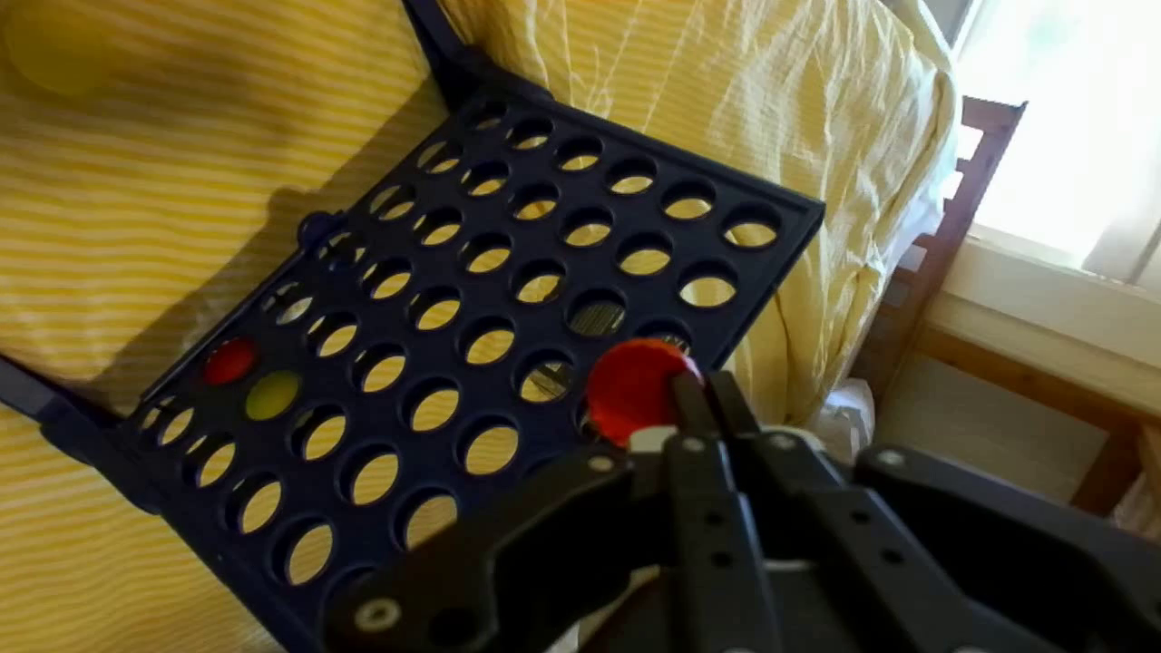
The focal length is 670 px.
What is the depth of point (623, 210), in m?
0.301
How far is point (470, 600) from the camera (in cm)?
8.8
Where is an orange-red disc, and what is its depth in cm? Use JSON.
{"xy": [631, 389], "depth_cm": 17.1}
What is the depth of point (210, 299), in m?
0.332
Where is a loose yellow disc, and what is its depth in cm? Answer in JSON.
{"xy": [59, 44], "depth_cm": 24.6}
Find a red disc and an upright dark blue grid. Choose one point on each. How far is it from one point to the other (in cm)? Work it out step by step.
Red disc: at (229, 361), depth ≈ 29.5 cm
Upright dark blue grid: at (487, 296), depth ≈ 28.8 cm
Offset in the image plane ≈ 11.9 cm
Depth offset = 29.5 − 28.8 = 0.7 cm
Distance = √(offset in the image plane² + depth offset²) = √(11.9² + 0.7²) = 11.9 cm
